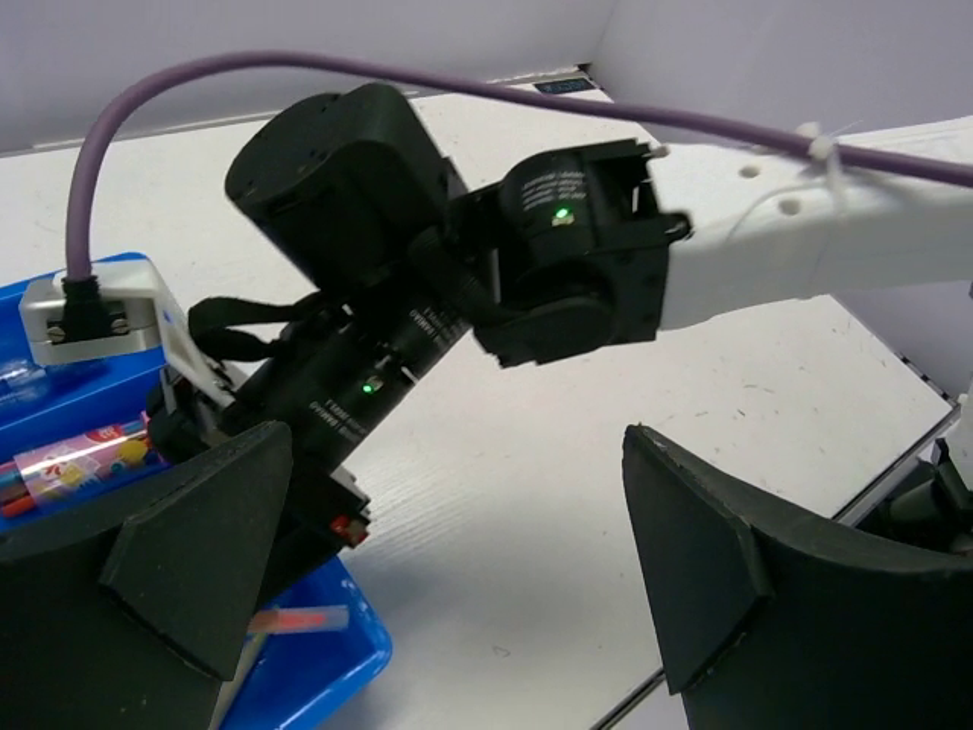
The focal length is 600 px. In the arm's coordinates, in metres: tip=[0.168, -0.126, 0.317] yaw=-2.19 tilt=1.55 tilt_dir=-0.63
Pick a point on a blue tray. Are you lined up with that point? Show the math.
Blue tray: pixel (306, 676)
Where the gripper would land if lowered vertically: (360, 653)
Error right in the image ≈ -0.028 m
Error up in the image ≈ 0.000 m
Image right, in the arm's axes = (cos(yaw), sin(yaw)) = (cos(-2.19), sin(-2.19)) = (-0.580, -0.814)
Image up, in the arm's axes = (-sin(yaw), cos(yaw)) = (0.814, -0.580)
Move = error right · image right + error up · image up = -0.028 · (-0.580, -0.814) + 0.000 · (0.814, -0.580) = (0.016, 0.023) m
Goal = tip + move = (0.168, -0.126) + (0.016, 0.023) = (0.184, -0.103) m
Length of the move = √(0.016² + 0.023²) = 0.028 m
Lined up (within 0.02 m)? 0.028 ≥ 0.02, so no
